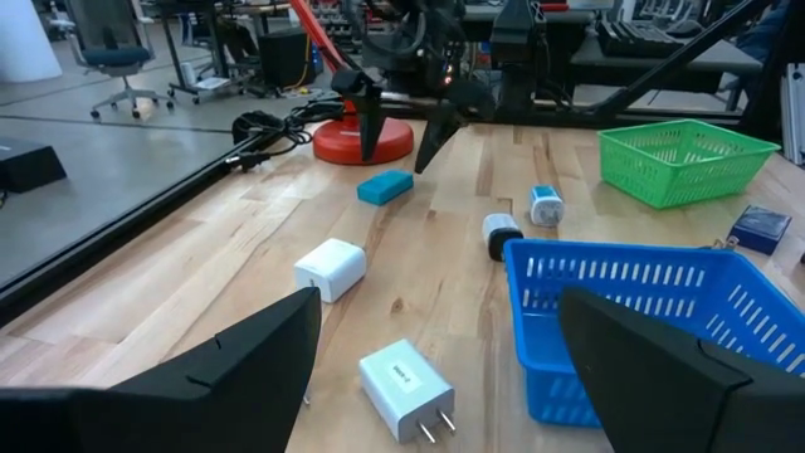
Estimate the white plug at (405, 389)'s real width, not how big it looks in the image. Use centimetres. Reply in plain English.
To fit around the white plug at (405, 389), the fingers should spread 3.9 cm.
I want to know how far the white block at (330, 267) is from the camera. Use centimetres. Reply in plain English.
The range from the camera to the white block at (330, 267) is 30.4 cm.
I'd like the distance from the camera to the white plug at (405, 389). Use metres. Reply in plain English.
Along the camera's viewing axis, the white plug at (405, 389) is 0.216 m out.
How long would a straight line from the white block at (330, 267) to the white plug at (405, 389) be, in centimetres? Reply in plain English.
Measured in 3D, the distance from the white block at (330, 267) to the white plug at (405, 389) is 11.9 cm.
